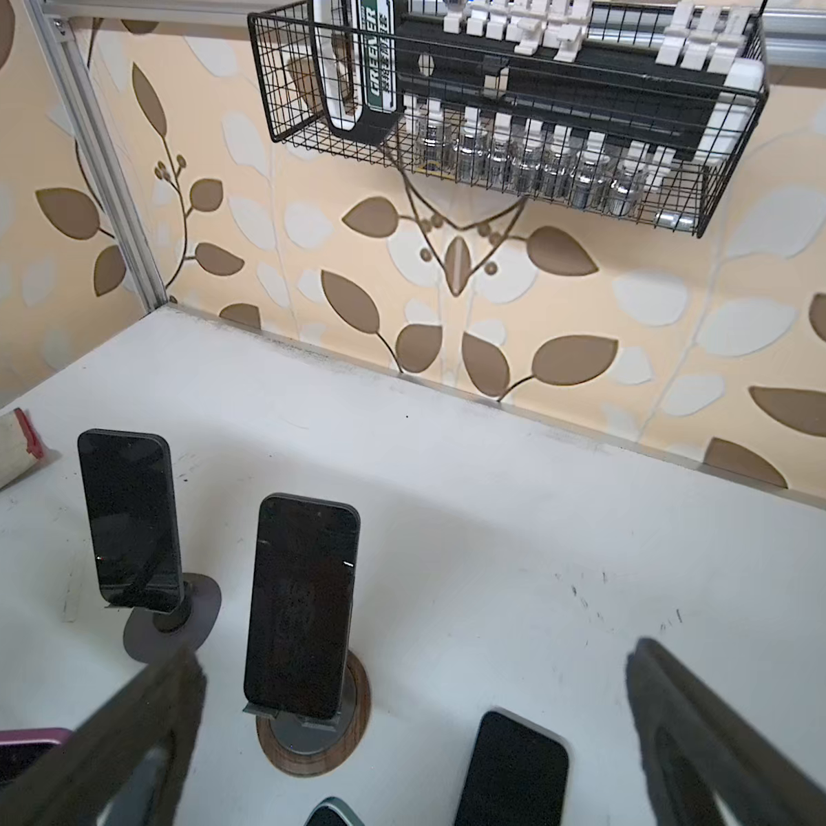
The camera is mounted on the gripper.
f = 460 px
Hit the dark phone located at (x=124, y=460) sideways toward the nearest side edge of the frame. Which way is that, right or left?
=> left
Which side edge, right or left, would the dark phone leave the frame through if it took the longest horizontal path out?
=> right
